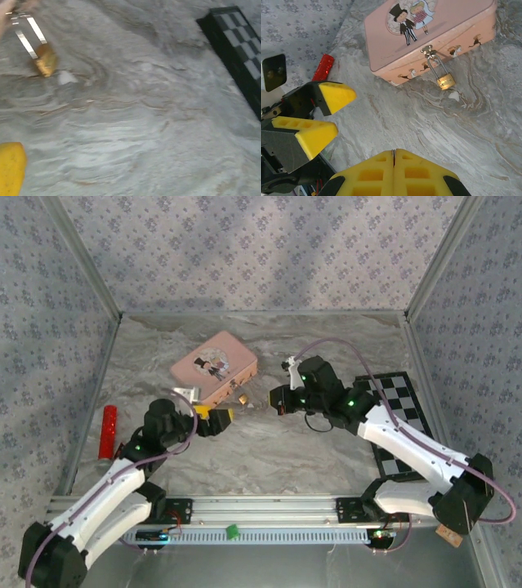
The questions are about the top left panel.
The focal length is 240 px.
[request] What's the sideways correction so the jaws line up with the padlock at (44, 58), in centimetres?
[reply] Looks like 10.1 centimetres left.
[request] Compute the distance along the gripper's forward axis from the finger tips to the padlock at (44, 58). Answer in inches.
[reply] I'd say 6.1 inches.
